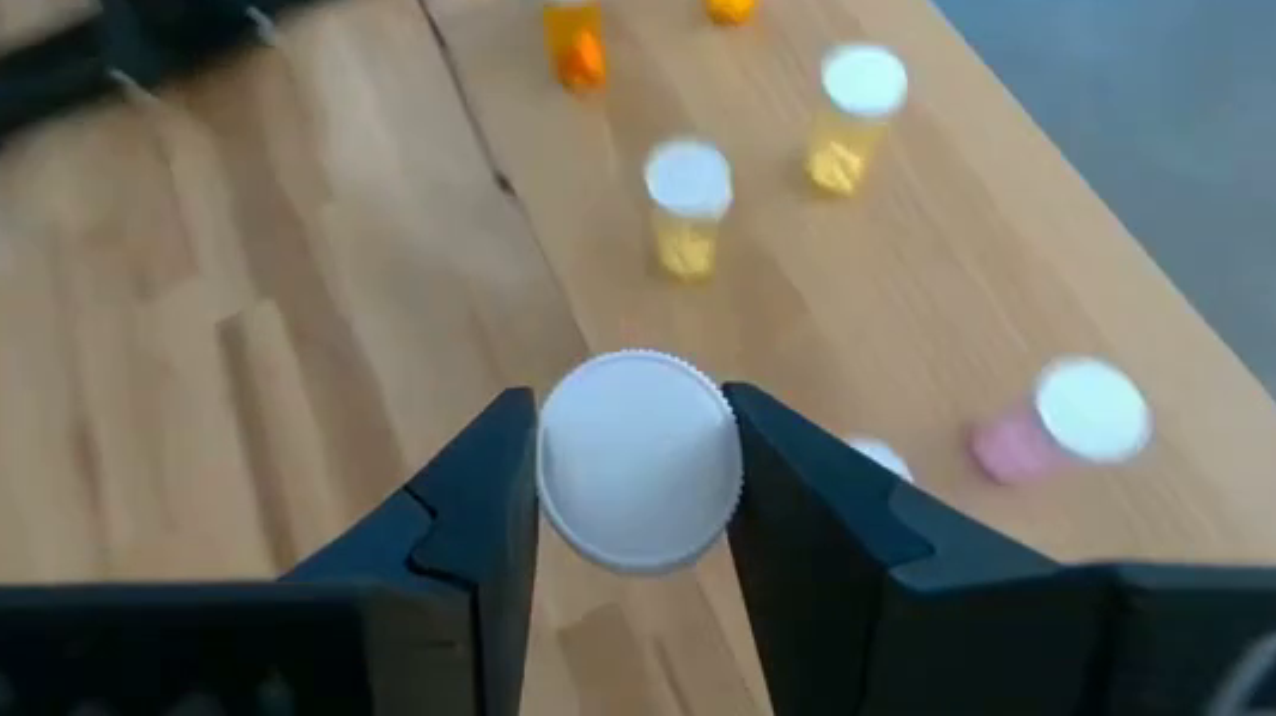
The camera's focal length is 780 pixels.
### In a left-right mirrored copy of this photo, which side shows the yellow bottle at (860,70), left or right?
Left.

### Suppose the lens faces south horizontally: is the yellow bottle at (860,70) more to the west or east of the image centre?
West.

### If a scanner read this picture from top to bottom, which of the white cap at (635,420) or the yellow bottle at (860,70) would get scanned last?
The white cap.

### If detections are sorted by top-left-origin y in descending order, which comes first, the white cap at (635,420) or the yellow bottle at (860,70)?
The white cap.

